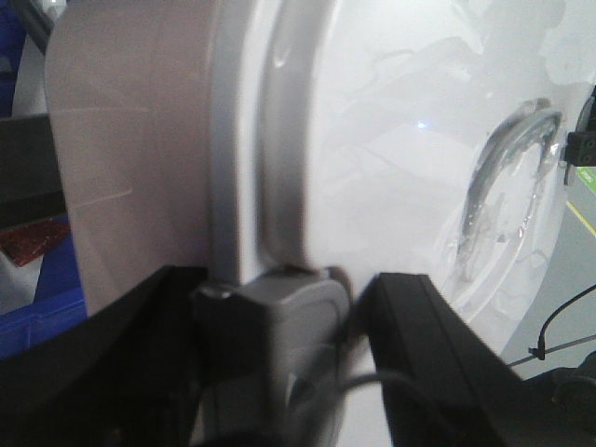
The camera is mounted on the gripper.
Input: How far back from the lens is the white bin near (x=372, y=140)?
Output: 4.2 in from the camera.
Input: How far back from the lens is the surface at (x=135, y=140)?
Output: 3.9 in from the camera.
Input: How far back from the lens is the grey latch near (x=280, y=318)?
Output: 3.3 in from the camera.
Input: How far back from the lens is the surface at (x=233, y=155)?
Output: 3.4 in from the camera.
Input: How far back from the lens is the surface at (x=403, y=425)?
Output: 3.2 in from the camera.
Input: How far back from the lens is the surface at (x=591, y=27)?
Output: 7.6 in from the camera.
